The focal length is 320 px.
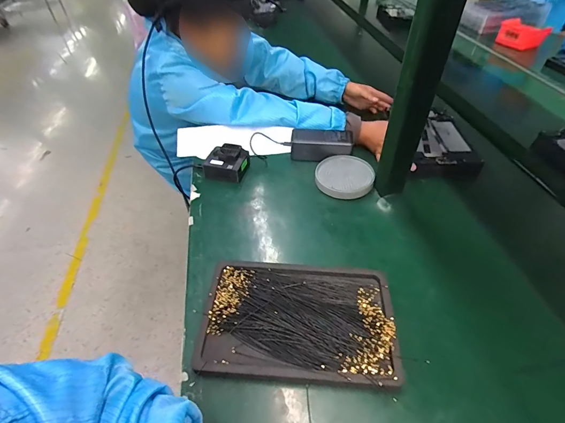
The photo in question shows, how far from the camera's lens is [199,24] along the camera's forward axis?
0.63 meters

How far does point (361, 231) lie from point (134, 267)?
3.578ft

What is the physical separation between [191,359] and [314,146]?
1.452ft

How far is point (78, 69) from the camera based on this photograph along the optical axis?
83.98 inches

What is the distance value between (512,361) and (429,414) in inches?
4.92

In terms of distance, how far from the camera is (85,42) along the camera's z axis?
2.15 metres

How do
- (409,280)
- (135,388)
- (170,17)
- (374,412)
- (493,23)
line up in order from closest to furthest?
(135,388) → (374,412) → (409,280) → (170,17) → (493,23)

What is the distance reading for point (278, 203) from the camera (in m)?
0.57

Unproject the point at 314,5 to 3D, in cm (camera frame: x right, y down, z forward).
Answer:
(16.1, -102.6, 158.1)

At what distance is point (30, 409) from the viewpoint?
203 millimetres

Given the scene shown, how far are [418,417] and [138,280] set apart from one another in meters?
1.16

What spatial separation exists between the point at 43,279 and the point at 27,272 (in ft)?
0.25

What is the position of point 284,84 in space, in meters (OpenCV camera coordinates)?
(0.006, -0.328, 0.821)

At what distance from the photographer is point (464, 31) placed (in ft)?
3.98

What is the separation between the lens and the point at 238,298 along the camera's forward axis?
42.0 centimetres

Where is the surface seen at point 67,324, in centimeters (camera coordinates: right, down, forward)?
(-78.9, 41.8, 116.7)

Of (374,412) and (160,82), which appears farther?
(160,82)

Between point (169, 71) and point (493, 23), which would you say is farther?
point (493, 23)

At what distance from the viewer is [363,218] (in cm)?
55.5

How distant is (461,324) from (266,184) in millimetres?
382

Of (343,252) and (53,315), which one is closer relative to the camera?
(343,252)

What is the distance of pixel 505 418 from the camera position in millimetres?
346

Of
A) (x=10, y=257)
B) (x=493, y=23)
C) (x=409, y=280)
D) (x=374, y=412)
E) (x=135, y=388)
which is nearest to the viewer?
(x=135, y=388)
